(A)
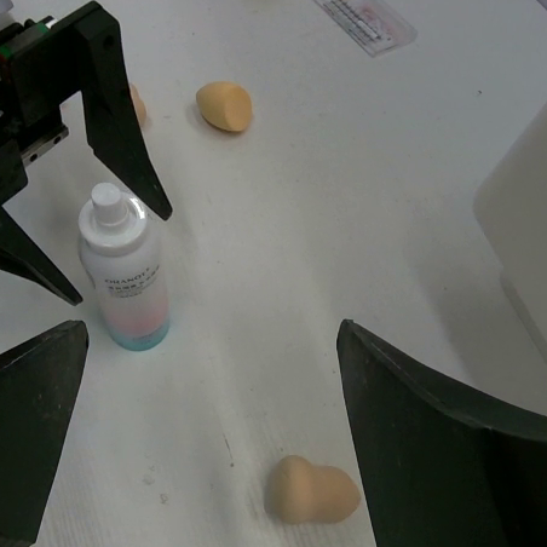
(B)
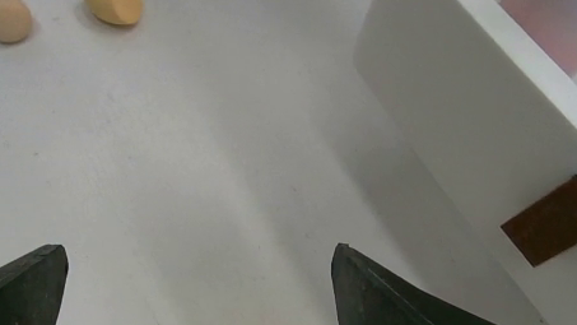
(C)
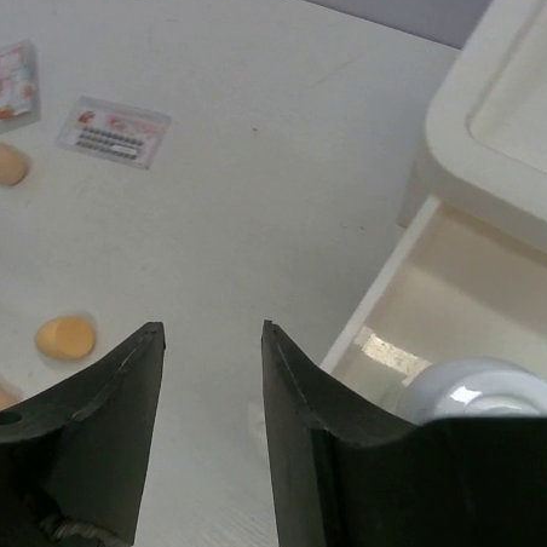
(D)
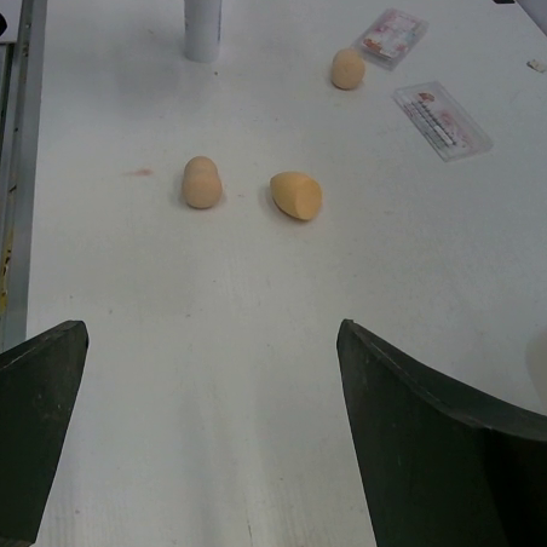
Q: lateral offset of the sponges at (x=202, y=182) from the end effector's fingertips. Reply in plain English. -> Close to 2 centimeters to the left.
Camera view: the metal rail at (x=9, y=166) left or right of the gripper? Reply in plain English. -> Left, no doubt.
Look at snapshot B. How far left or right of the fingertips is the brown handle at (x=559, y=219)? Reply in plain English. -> 13 centimeters to the right, roughly.
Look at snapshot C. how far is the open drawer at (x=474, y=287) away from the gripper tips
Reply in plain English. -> Close to 17 centimeters.
